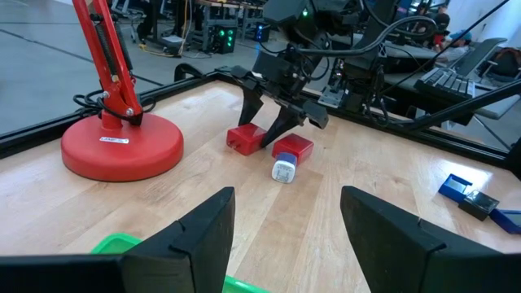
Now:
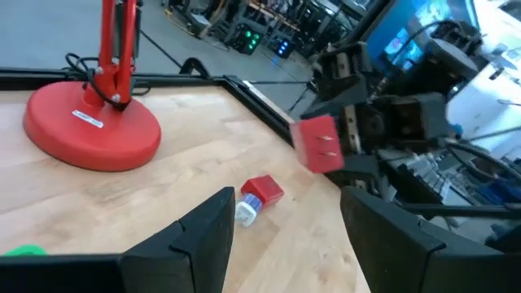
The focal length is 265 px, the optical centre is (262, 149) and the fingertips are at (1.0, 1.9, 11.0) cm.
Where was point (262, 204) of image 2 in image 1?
[297, 159]
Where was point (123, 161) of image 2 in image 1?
[158, 164]
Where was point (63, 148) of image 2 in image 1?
[104, 170]
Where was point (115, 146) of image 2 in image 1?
[145, 154]
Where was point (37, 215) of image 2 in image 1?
[108, 227]
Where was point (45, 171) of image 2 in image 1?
[99, 193]
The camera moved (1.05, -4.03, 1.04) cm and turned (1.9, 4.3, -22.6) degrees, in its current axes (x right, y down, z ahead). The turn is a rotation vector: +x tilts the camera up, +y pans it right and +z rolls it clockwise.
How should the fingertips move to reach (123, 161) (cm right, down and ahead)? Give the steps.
Match in image 1: (158, 164)
Lens distortion: small
Without the rotation = (158, 164) rotated by (-1.9, -4.3, 22.6) degrees = (135, 127)
Disparity in y = 127 - 161 = -34 px
Pixels from centre = 127 - 149 = -22 px
Depth = (focal length · move down - pixels from centre · move ahead) / disparity = (265 · (-4.03) - (-22) · 1.04) / (-34) = (-1067.95 - (-22.88)) / (-34) = -1045.07 / (-34) = 30.7 cm
Right of the camera ≈ -16.3 cm
Down from the camera ≈ 1.5 cm
Offset = (right, down, depth) - fingertips = (-16.3, 1.5, 30.7) - (1.0, 1.9, 11.0) = (-17.3, -0.4, 19.7) cm
Would the fingertips close on that exact spot? no
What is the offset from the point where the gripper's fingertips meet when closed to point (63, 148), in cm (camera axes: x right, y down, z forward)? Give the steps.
Match in image 1: (104, 170)
Lens distortion: small
Without the rotation = (104, 170) rotated by (-1.9, -4.3, 22.6) degrees = (79, 110)
Disparity in y = 110 - 148 = -38 px
Pixels from centre = 110 - 149 = -39 px
Depth = (focal length · move down - pixels from centre · move ahead) / disparity = (265 · (-4.03) - (-39) · 1.04) / (-38) = (-1067.95 - (-40.56)) / (-38) = -1027.39 / (-38) = 27.0 cm
Right of the camera ≈ -20.6 cm
Down from the camera ≈ -0.1 cm
Offset = (right, down, depth) - fingertips = (-20.6, -0.1, 27.0) - (1.0, 1.9, 11.0) = (-21.6, -2.0, 16.0) cm
Would the fingertips close on that exact spot? no
